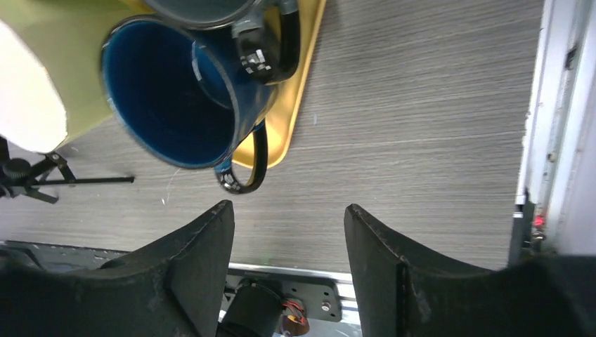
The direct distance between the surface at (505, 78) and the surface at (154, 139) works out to twenty-two centimetres.
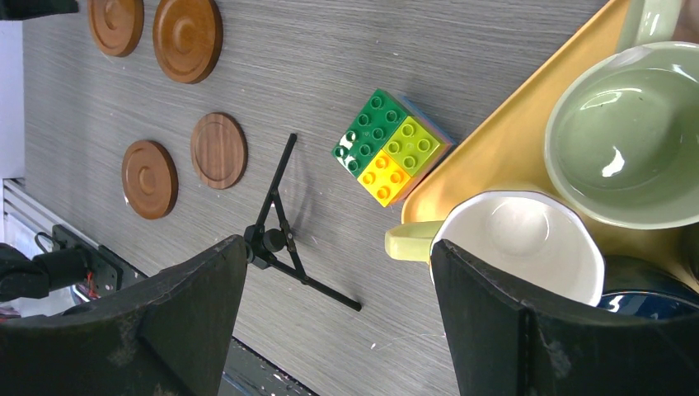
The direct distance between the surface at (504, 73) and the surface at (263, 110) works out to twenty-four centimetres.
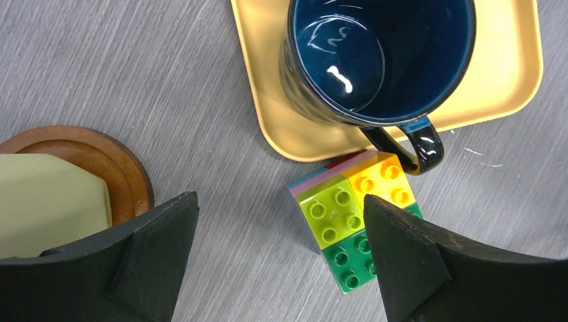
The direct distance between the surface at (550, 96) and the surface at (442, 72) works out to seventeen centimetres.
